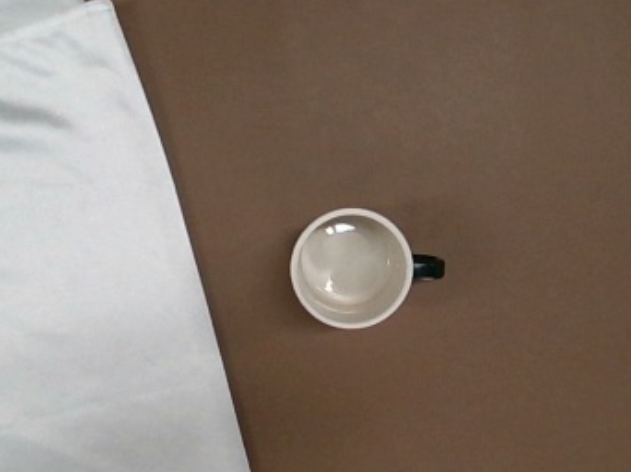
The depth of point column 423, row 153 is 63.1 cm.
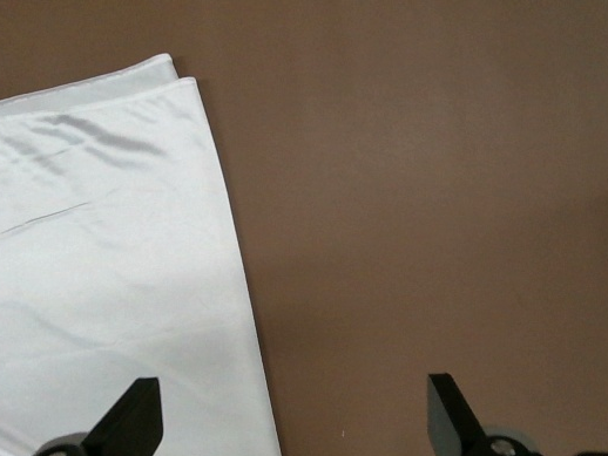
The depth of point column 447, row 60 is 59.8 cm.
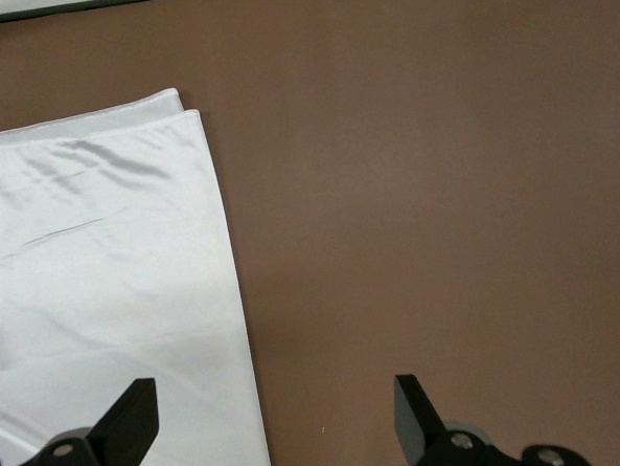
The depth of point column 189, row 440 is 63.6 cm.
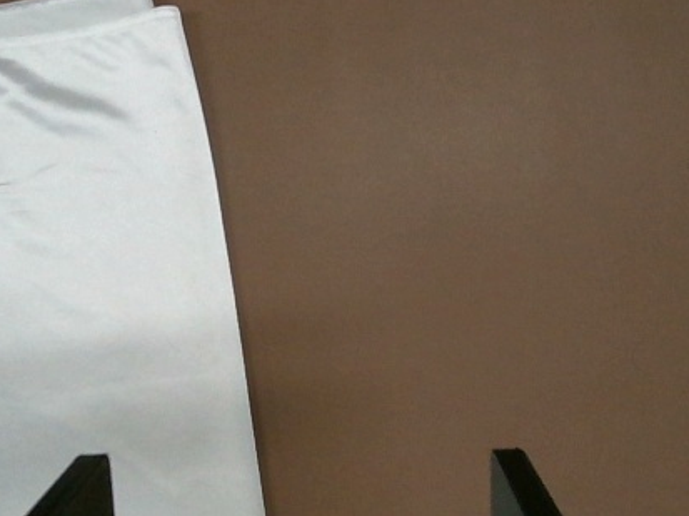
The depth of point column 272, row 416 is 61.8 cm.
